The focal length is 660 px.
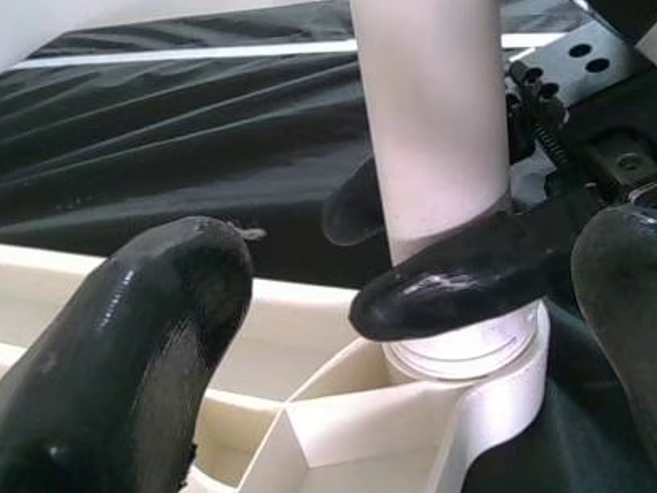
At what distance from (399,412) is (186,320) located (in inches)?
5.53

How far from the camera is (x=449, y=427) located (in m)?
0.201

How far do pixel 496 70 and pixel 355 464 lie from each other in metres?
0.134

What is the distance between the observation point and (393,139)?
160 mm

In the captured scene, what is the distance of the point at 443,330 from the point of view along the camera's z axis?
16.0cm

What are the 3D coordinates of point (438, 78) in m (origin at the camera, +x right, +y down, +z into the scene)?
(0.025, -0.039, 0.147)

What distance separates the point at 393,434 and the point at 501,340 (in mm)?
49

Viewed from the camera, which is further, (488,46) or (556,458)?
(556,458)

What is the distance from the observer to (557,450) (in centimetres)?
21.5

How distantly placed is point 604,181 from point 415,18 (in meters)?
0.061

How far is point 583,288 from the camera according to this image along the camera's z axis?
0.327ft

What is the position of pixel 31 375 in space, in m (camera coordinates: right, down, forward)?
(-0.029, 0.012, 0.063)

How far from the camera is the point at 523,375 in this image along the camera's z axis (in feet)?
0.662

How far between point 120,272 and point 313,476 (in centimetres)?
15.6

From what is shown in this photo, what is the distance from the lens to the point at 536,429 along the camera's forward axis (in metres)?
0.222

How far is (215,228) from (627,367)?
2.41 inches

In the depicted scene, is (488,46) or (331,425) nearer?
(488,46)

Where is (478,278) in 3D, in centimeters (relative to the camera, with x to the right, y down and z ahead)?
(3.5, 0.8, 15.1)

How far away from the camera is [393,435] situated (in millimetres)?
210

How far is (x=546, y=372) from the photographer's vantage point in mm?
239
